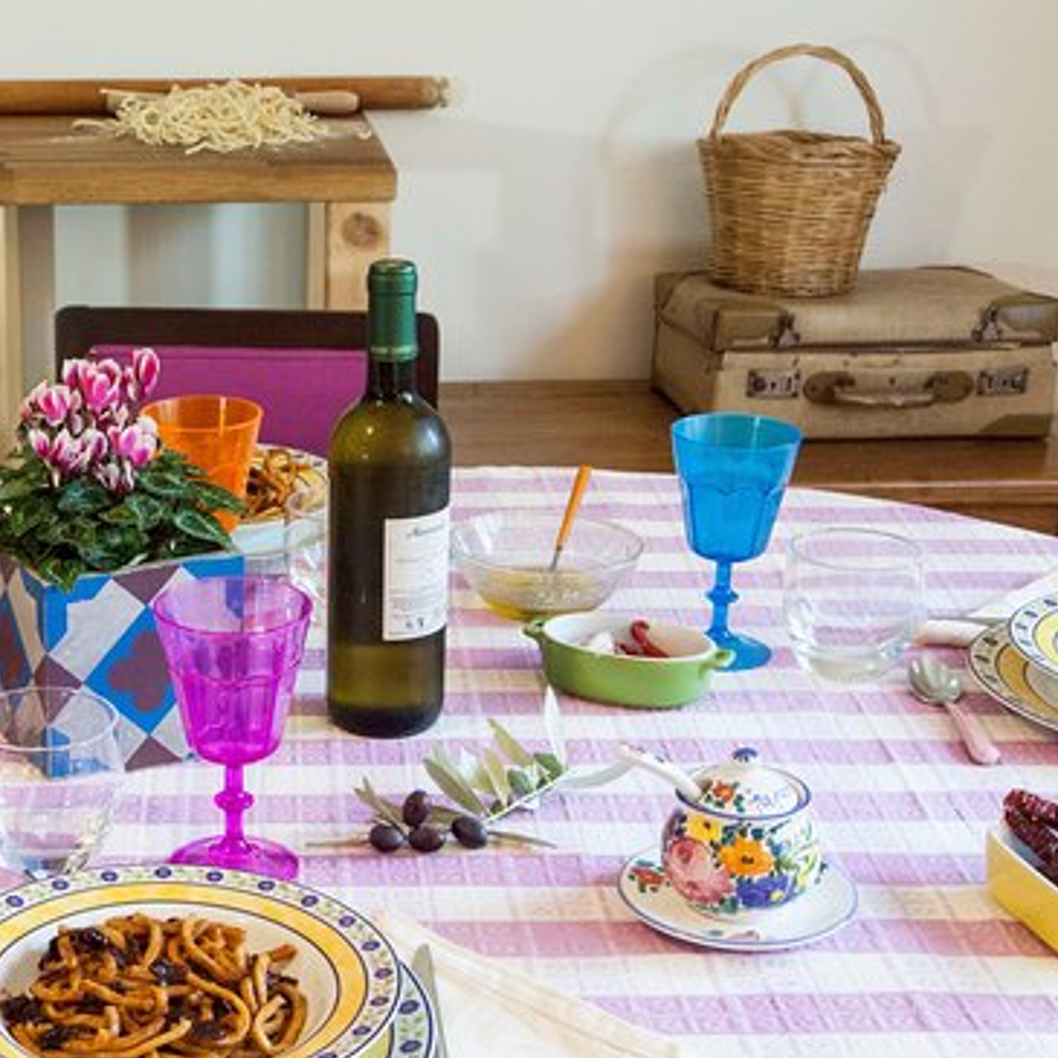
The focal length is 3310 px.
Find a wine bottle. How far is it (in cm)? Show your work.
Location: (386, 534)
Edge pixels: (386, 731), (392, 262)
Apparent size = sqrt((392 - 386)**2 + (731 - 262)**2) = 469 px
Physical size ~ 28.8 cm
Distance from the camera = focal length * physical size / apparent size = 3310 * 28.8 / 469 = 203.3 cm
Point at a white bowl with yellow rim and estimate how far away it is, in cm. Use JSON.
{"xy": [102, 894], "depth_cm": 178.4}
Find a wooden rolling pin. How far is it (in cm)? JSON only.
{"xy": [94, 94], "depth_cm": 381.5}
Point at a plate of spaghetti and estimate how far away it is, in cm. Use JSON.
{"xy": [160, 986], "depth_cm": 168.5}
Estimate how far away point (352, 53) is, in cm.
385.3
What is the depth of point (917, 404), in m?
3.56
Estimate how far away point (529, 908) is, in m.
1.85
